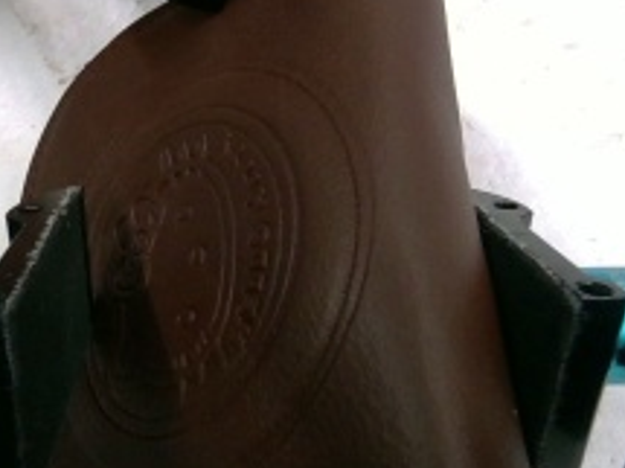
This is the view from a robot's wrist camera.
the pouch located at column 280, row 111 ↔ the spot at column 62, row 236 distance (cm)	3.5
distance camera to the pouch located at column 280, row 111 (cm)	8.7
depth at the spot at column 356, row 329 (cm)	7.3
